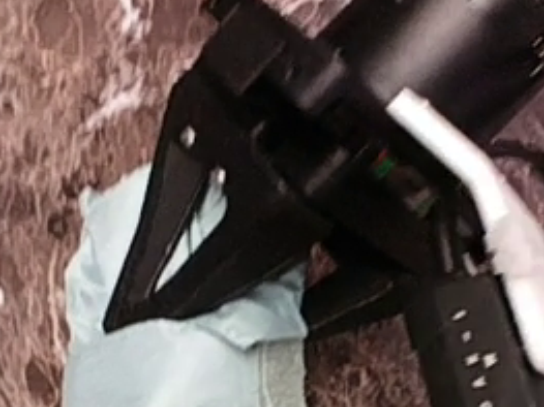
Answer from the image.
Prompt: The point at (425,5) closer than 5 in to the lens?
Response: No

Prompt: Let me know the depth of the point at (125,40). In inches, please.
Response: 11.4 in

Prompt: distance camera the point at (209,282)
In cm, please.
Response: 17.8 cm

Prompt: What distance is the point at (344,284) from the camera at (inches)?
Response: 7.8 in

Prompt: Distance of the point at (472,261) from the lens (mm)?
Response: 157 mm

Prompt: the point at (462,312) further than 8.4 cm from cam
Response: Yes

